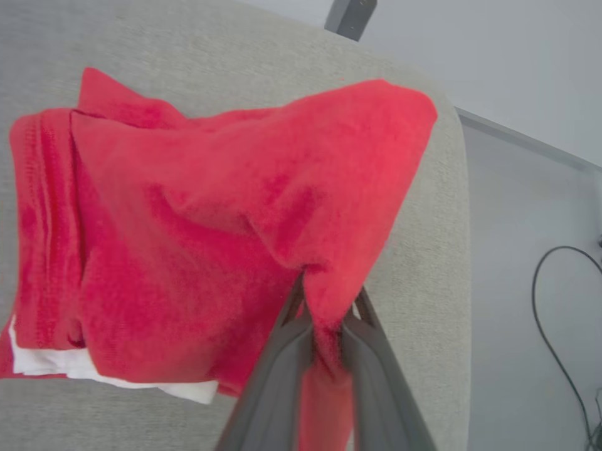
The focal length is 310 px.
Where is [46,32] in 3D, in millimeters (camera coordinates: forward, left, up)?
(245, 189, 144)

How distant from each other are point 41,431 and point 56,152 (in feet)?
0.525

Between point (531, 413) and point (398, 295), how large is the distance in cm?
73.6

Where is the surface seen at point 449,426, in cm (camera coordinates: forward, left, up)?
(24.2, -12.7, -17.3)

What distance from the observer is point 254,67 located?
29.3 cm

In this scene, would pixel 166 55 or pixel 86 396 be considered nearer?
pixel 86 396

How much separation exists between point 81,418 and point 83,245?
0.344 ft

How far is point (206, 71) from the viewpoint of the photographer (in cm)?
27.4

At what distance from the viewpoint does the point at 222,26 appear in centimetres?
30.2

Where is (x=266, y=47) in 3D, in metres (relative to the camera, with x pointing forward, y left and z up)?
(0.308, 0.032, 0.168)

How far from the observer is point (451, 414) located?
24.6cm

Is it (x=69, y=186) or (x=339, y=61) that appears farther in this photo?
(x=339, y=61)

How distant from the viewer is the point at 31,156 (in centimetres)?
17.6

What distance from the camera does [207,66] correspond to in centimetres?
27.7

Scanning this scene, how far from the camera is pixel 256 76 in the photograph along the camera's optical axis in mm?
289

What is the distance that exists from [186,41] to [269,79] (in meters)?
0.075

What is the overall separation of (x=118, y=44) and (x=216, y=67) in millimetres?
74

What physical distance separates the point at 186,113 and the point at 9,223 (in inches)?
5.36

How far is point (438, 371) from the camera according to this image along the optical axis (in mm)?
254

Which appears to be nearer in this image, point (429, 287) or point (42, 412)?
point (42, 412)

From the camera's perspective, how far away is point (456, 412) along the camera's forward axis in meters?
0.248
